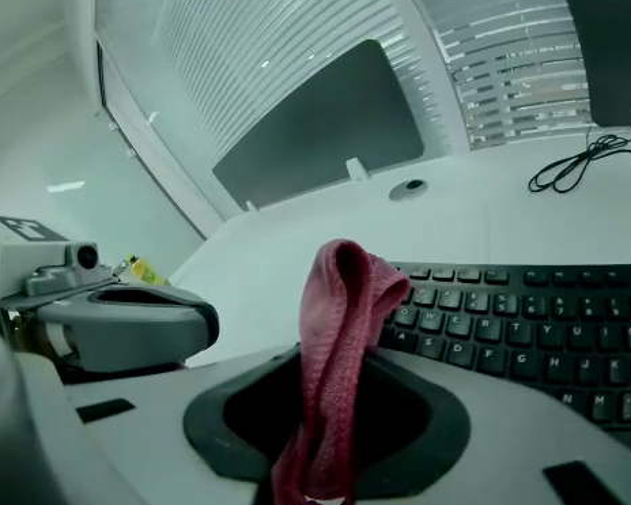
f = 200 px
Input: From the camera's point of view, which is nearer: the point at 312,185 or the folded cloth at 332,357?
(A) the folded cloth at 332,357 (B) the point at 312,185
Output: A
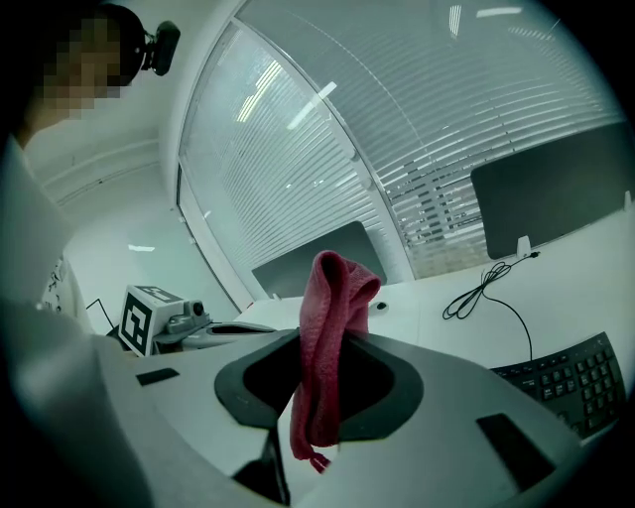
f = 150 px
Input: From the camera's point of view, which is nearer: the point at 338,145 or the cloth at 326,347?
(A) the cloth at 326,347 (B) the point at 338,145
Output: A
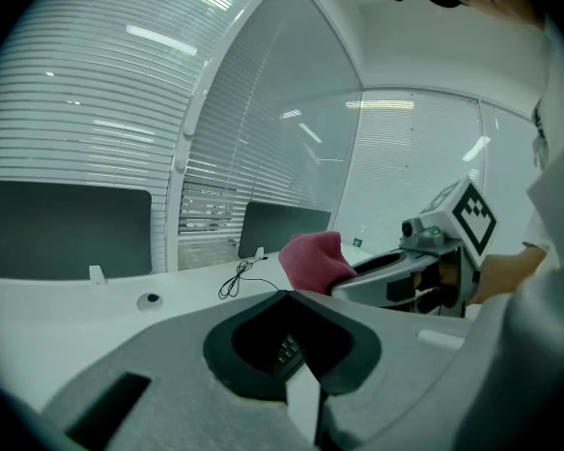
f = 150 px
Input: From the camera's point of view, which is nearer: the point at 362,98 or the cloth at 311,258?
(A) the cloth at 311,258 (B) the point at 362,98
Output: A
